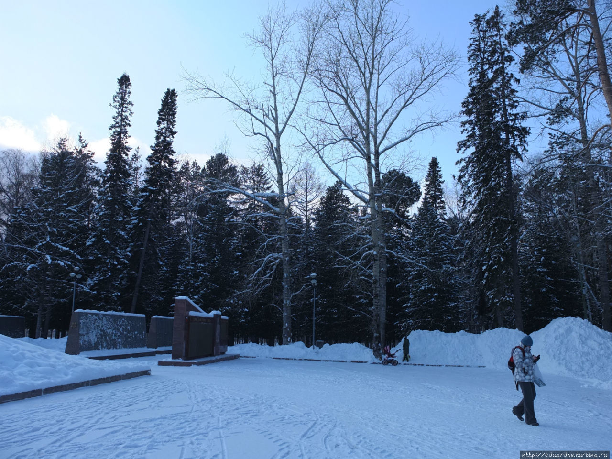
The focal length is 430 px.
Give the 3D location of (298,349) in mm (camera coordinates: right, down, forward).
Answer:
(-415, 6709, 23953)

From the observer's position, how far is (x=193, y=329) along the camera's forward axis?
18.5 metres

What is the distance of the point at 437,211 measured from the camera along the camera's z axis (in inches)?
1767

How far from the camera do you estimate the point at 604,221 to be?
52.3 feet

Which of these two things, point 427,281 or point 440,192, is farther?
point 440,192

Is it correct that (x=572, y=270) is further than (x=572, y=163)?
Yes

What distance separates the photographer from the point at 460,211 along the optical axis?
101ft

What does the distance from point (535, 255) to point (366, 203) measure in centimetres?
2382

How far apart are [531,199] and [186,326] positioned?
1414 cm

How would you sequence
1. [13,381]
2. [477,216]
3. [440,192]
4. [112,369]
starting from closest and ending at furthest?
[13,381]
[112,369]
[477,216]
[440,192]

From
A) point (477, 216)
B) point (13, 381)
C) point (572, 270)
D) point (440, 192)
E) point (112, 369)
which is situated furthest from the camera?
point (440, 192)

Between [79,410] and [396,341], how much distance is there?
162 ft

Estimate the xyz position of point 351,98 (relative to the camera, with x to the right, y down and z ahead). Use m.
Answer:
(2.49, -7.17, 23.34)

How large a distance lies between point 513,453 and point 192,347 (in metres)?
14.8

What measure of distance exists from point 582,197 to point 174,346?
1655 centimetres

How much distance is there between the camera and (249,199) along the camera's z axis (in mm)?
28859

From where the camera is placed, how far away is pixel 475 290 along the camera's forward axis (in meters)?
37.2

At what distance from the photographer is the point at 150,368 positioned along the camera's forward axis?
43.5 ft

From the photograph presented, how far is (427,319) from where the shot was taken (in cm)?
3722

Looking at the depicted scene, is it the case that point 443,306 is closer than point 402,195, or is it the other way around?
point 402,195

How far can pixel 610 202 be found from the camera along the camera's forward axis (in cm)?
1535

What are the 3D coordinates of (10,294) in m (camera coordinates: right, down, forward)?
(-26.91, 5.90, 38.97)

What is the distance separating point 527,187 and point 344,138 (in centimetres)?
1131
